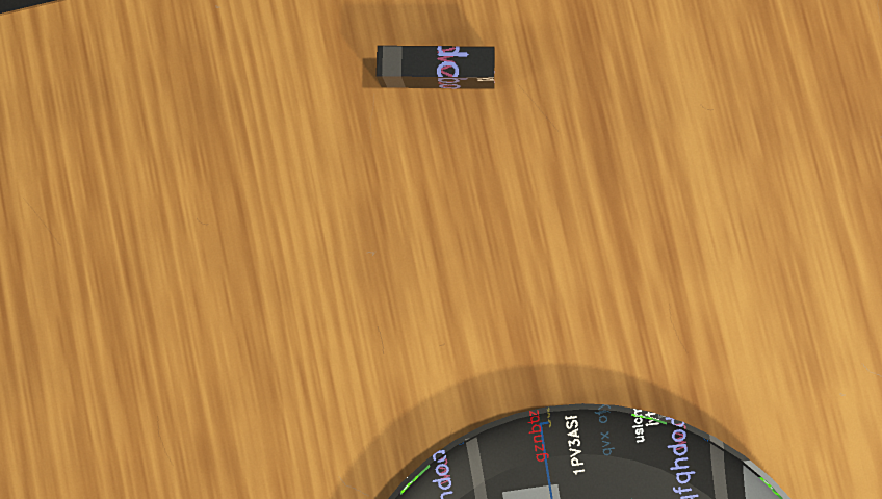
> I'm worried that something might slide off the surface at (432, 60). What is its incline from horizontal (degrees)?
0
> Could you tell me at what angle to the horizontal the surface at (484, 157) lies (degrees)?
0
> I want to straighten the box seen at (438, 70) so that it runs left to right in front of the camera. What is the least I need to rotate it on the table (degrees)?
2
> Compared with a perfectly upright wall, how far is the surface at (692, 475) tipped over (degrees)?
66
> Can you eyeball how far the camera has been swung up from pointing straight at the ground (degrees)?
7
